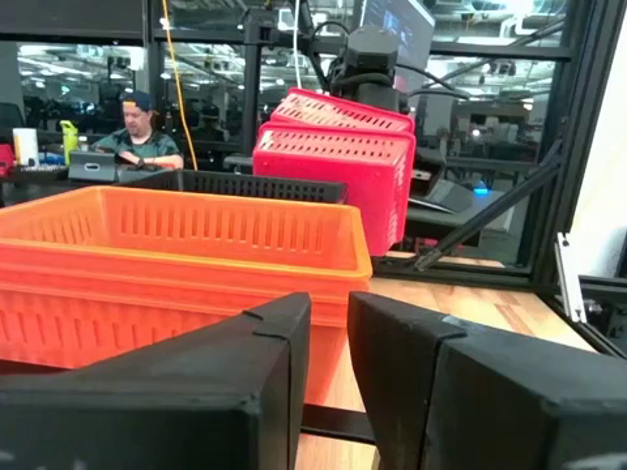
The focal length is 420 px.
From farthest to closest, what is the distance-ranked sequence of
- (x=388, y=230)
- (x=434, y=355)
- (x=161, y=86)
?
(x=161, y=86) → (x=388, y=230) → (x=434, y=355)

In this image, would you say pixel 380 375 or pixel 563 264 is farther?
pixel 563 264

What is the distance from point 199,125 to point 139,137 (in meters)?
0.815

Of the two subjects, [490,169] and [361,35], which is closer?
[361,35]

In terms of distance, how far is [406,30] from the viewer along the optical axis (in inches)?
47.27

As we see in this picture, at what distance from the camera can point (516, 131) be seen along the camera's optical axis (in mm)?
2718

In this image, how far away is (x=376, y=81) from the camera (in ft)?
1.679

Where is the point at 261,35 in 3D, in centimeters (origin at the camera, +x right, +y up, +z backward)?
(-14.0, 53.5, -113.1)

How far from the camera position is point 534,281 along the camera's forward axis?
0.797 meters

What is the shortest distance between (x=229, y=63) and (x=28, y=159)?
54.34 inches

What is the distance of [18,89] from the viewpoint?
2.646m

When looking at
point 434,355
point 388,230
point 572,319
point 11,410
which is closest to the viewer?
point 11,410

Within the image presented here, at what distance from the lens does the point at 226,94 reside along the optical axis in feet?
9.066

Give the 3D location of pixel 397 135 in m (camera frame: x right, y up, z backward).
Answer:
(0.085, 0.101, -0.435)

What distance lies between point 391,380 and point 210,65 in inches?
116.43

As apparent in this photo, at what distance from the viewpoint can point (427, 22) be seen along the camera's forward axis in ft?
4.437

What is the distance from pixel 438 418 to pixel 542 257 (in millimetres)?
827

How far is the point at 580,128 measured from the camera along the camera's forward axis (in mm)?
703

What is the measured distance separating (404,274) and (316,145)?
0.421 meters

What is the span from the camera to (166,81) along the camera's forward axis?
260.7 centimetres

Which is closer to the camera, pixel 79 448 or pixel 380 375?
pixel 79 448

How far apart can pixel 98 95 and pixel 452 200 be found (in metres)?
2.362

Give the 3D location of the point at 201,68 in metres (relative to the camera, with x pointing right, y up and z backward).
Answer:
(-0.730, 1.087, -2.725)
